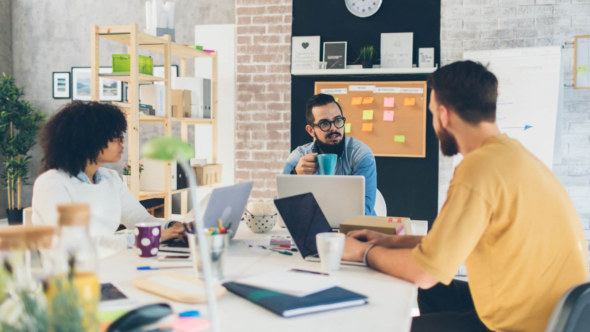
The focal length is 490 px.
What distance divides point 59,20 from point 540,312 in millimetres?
6839

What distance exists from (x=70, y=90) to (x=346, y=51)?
4.19m

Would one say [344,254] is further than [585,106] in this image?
No

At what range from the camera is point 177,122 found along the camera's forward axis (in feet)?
19.9

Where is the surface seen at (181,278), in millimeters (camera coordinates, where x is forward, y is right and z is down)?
(1287, -298, 296)

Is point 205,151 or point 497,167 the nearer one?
point 497,167

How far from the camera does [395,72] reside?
395 cm

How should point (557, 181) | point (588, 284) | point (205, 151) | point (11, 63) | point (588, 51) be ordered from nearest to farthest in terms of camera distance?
1. point (588, 284)
2. point (557, 181)
3. point (588, 51)
4. point (205, 151)
5. point (11, 63)

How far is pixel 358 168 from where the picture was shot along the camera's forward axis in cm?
275

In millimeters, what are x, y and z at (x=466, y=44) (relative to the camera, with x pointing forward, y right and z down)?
(3895, 1371, -966)

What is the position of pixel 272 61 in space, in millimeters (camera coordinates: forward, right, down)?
(4305, -199, -921)

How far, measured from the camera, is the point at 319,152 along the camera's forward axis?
2945 millimetres

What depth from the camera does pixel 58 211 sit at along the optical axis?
0.69 meters

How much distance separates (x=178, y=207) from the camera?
6.12 m

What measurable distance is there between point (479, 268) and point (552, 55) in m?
2.94

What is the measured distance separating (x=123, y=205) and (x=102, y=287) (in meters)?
1.13

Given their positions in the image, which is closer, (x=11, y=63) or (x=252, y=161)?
(x=252, y=161)

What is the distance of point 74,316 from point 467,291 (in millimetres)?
1625

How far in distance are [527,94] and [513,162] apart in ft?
9.07

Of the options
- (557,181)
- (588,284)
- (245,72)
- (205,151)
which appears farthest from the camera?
(205,151)

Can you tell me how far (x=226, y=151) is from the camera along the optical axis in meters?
4.96

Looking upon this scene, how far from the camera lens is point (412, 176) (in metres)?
4.04

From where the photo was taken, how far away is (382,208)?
2.76 meters
